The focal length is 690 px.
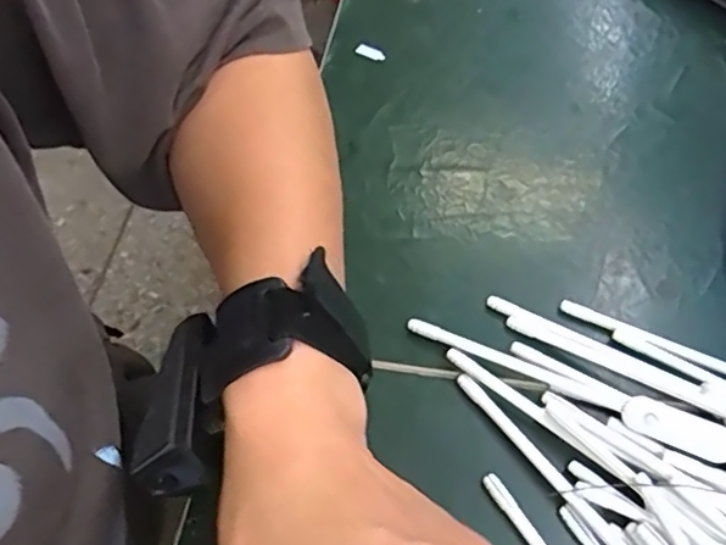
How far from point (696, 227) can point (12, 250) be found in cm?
30.0

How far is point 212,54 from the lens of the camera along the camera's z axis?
30.6 cm

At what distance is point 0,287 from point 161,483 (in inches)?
3.43

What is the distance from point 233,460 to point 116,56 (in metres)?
0.164

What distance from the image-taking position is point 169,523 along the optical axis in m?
0.410

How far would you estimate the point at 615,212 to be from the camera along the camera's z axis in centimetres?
33.9

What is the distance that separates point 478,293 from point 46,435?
18.8cm

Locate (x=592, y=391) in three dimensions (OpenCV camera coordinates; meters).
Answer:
(0.101, 0.052, 0.289)

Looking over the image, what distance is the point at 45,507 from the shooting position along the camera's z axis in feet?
0.873

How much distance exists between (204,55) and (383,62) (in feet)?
0.453

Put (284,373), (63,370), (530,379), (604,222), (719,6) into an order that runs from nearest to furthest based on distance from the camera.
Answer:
(284,373), (63,370), (530,379), (604,222), (719,6)

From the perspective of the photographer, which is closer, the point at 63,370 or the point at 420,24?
the point at 63,370

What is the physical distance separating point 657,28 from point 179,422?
14.09 inches

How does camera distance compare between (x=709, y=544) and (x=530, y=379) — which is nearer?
(x=709, y=544)

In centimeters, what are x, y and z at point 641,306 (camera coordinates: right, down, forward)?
(13.1, 1.6, 30.9)

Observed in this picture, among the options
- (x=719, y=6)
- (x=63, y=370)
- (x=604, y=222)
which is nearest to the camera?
(x=63, y=370)

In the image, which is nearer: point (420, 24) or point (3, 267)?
point (3, 267)

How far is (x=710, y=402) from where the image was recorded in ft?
0.892

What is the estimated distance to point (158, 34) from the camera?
11.00 inches

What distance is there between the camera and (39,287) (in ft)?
0.830

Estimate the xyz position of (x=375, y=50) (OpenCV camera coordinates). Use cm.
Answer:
(1.0, -13.1, 41.3)

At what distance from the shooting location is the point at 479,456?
0.293 meters

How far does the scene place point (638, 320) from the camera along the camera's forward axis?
30.6 centimetres
